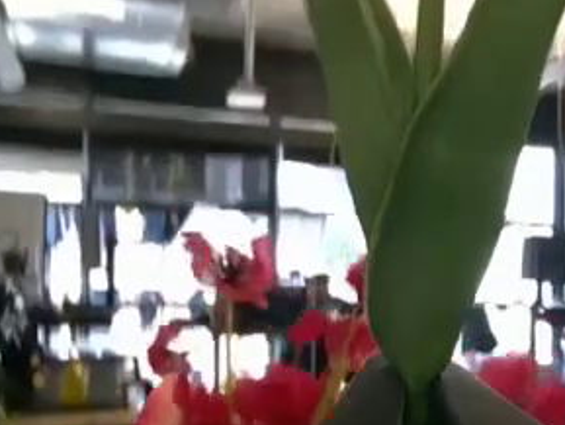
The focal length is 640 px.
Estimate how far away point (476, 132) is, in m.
0.098
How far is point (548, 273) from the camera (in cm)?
407.8
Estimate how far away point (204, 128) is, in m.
4.729
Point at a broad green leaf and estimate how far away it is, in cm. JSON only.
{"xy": [440, 220], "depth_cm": 10.0}
